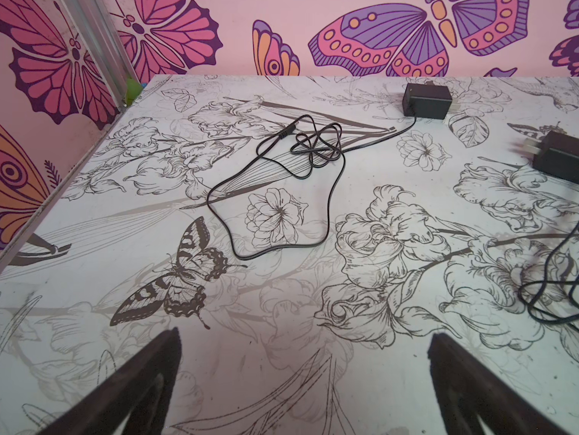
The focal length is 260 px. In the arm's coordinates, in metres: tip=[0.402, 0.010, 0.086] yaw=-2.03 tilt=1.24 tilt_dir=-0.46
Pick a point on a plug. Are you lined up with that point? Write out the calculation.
Plug: pixel (570, 159)
Where the gripper would land if lowered vertically: (301, 392)
Offset right in the image ≈ 0.254 m
Offset up in the image ≈ 0.161 m
Image right, in the arm's axes = (cos(yaw), sin(yaw)) = (cos(-2.03), sin(-2.03)) = (-0.443, -0.896)
Image up, in the arm's axes = (-sin(yaw), cos(yaw)) = (0.896, -0.443)
Move = offset right * image right + offset up * image up = 0.254 * (-0.443, -0.896) + 0.161 * (0.896, -0.443) = (0.032, -0.299) m
New position = tip + move = (0.402, 0.010) + (0.032, -0.299) = (0.434, -0.289) m
Distance to move = sqrt(0.032^2 + (-0.299)^2) = 0.301 m
Lined up (within 0.02 m)? 0.301 >= 0.02, so no
